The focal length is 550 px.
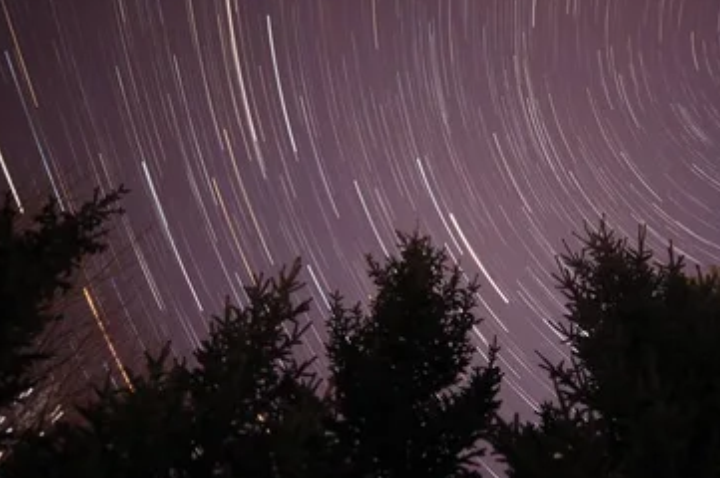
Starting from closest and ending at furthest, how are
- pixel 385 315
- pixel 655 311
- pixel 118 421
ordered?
1. pixel 118 421
2. pixel 655 311
3. pixel 385 315

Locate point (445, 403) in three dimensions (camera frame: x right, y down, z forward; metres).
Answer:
(1.25, 2.35, 7.88)

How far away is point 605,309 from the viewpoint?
732 cm

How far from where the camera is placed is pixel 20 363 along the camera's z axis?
6720mm

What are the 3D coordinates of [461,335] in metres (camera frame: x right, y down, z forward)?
(1.63, 1.52, 8.62)

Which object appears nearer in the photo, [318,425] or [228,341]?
[318,425]

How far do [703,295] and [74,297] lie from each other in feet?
44.1

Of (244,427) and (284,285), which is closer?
(244,427)

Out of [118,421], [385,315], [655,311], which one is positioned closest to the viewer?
[118,421]

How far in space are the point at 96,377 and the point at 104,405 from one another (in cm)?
1247

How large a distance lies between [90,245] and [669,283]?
7523 millimetres

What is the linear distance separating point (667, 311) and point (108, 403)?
252 inches

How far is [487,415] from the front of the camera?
7.65 meters

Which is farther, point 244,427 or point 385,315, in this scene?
point 385,315

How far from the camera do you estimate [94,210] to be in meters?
7.71

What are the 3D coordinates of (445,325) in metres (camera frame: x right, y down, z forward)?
(1.38, 1.37, 8.66)

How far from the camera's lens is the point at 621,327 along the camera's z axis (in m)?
6.21

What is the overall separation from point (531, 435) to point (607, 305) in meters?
2.68

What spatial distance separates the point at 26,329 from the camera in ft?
21.7

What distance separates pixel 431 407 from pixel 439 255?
2742mm

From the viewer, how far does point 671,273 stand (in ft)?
22.9

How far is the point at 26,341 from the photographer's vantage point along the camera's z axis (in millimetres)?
6674

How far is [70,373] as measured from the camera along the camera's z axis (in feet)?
54.1
